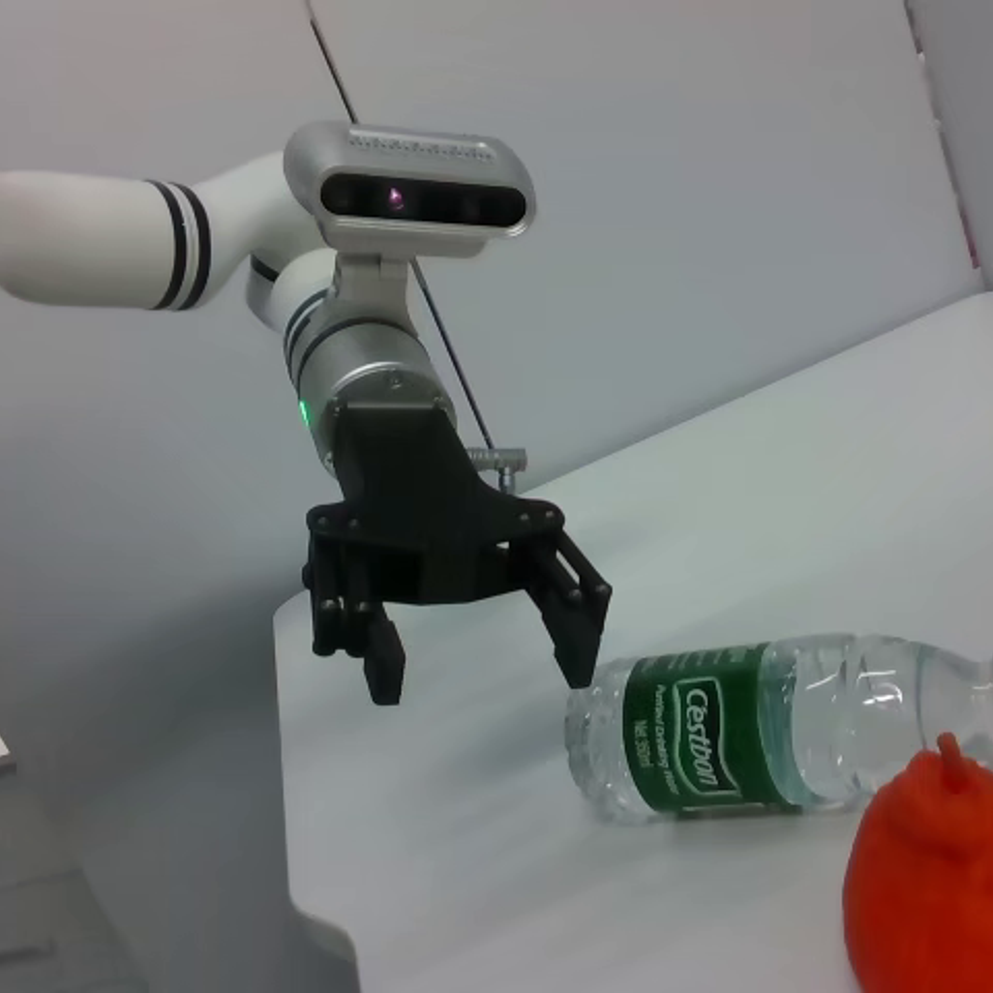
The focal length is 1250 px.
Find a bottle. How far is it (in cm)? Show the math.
Position in the image: (797, 727)
Edges: (808, 635), (827, 810)
Span in pixels = √((827 - 808)² + (810 - 635)²) = 176 px
Actual span ≈ 6.2 cm
Depth = focal length × actual span / span in pixels = 1250 × 6.2 / 176 = 44.0 cm
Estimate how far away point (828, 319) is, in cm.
95.1
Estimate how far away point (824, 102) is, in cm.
89.9
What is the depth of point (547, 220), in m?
0.877
